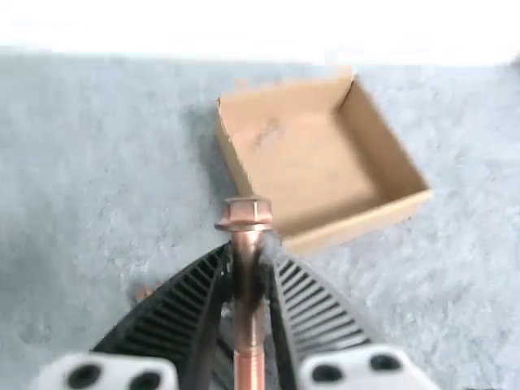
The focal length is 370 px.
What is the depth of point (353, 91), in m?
0.401
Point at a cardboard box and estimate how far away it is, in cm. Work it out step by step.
Location: (309, 145)
Edge pixels: (293, 82), (350, 237)
Span in the image = √((350 - 293)² + (237 - 82)²) = 165 px
Physical span ≈ 16.1 cm
Distance from the camera = focal length · physical span / span in the image = 370 · 16.1 / 165 = 36.1 cm
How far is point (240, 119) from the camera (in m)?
0.372
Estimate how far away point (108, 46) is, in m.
0.419
